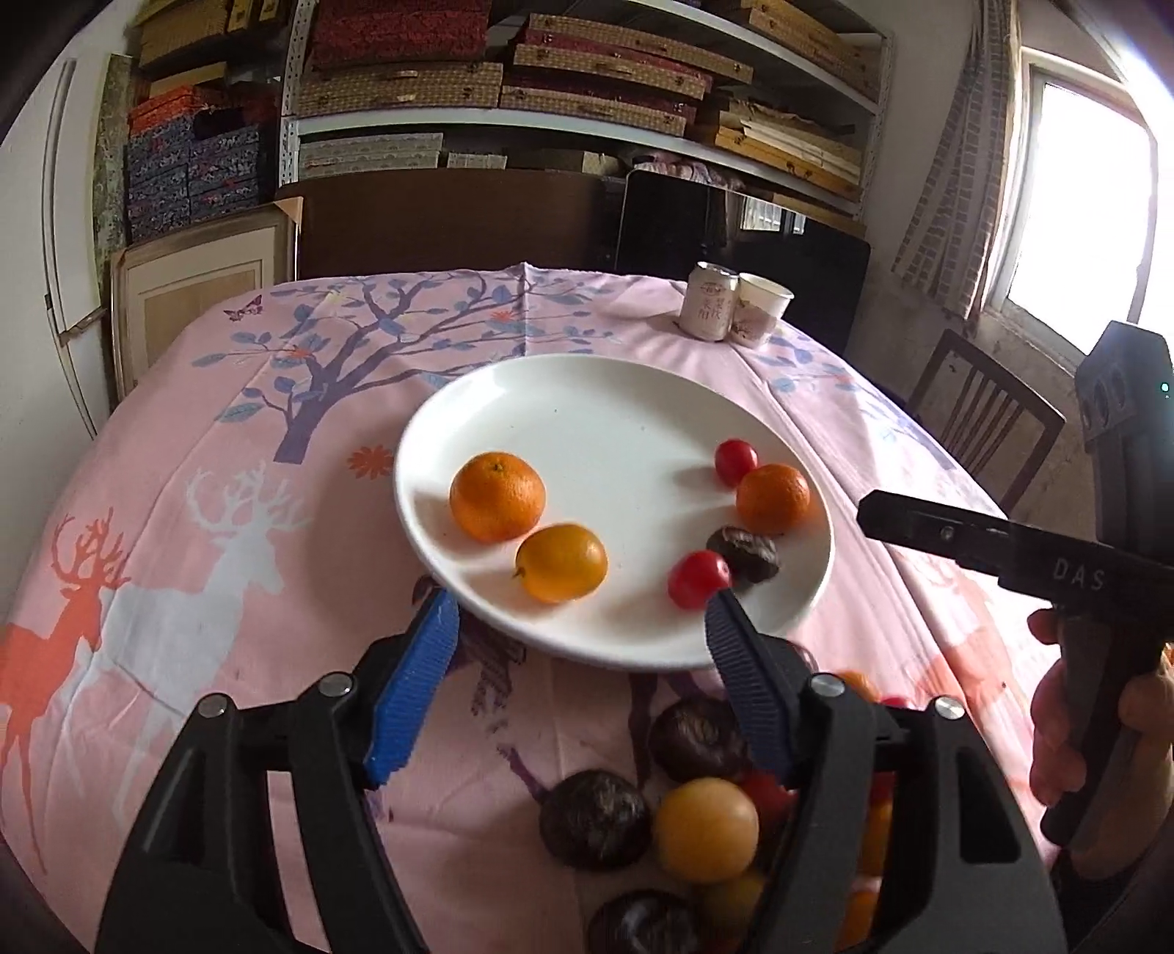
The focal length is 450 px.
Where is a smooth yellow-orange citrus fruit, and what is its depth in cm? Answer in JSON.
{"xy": [562, 562], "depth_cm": 19.2}
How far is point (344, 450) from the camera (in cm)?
27.3
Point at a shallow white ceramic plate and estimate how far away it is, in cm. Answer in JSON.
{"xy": [588, 397], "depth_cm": 34.2}
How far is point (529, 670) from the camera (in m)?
0.187
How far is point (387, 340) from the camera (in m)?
0.404
